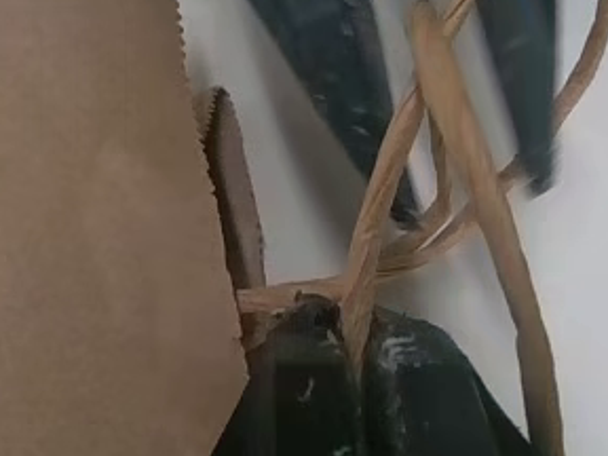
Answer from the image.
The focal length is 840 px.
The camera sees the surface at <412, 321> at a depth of 8.3 cm.
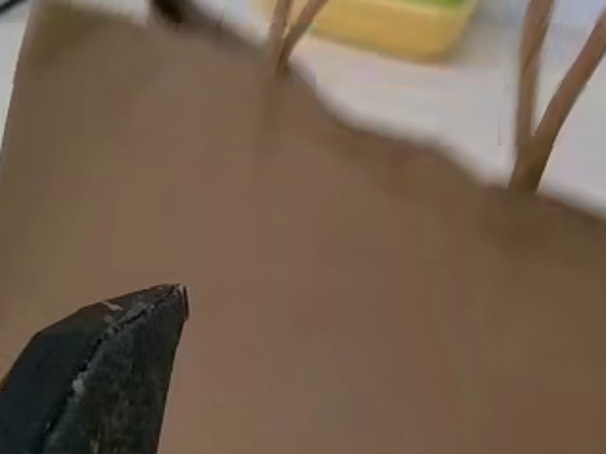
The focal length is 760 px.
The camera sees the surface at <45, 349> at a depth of 7.7 cm.
